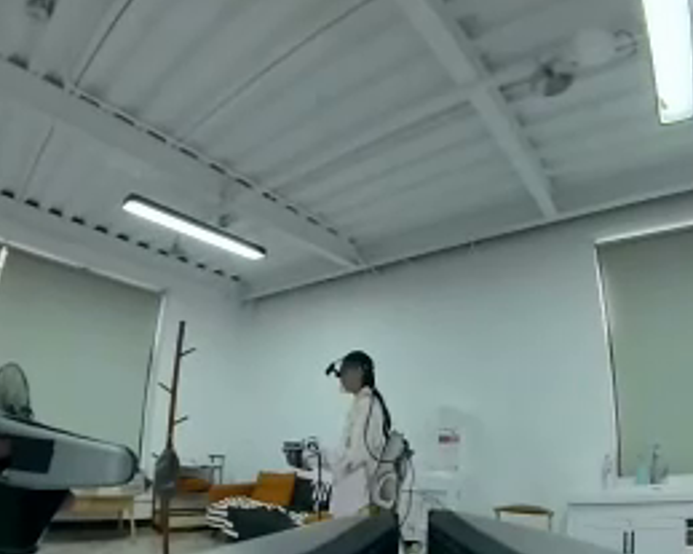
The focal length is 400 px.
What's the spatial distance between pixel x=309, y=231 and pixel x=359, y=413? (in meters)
approx. 1.81 metres

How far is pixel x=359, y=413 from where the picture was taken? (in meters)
approx. 1.96 metres

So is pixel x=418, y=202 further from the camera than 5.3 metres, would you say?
no

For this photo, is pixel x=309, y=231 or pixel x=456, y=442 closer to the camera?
pixel x=456, y=442

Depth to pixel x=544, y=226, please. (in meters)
approx. 2.95 metres

